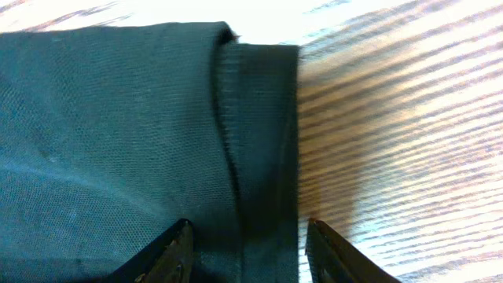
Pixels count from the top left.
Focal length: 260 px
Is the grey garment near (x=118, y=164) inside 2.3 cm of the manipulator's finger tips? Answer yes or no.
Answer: No.
